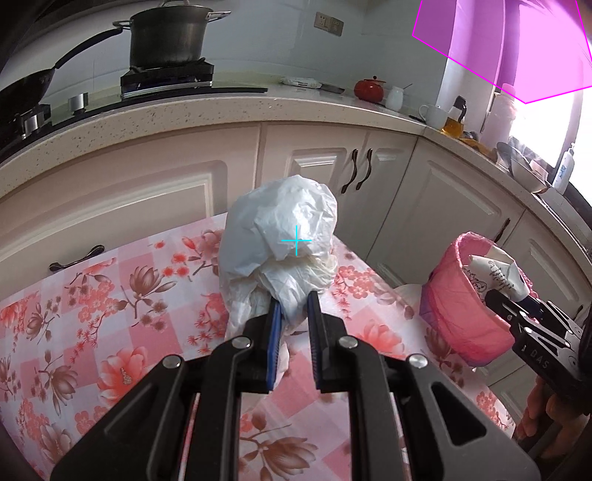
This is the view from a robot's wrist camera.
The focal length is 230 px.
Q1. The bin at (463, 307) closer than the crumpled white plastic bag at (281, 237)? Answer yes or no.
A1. No.

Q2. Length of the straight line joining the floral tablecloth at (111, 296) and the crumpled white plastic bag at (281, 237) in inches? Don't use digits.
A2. Eleven inches.

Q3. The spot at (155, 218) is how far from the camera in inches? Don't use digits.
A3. Thirteen inches.

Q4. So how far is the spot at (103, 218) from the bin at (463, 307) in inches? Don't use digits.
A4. Twenty-two inches.

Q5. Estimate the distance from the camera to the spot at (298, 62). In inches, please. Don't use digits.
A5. Thirty inches.

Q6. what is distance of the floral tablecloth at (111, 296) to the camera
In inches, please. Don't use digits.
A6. Nine inches.

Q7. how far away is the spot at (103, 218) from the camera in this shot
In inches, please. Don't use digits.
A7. Ten inches.

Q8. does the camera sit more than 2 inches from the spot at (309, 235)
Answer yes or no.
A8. Yes.

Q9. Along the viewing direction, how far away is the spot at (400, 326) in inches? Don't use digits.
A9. Eleven inches.

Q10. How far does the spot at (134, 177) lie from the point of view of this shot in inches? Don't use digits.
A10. Ten inches.

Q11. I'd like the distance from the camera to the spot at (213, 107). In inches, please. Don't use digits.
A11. Ten inches.

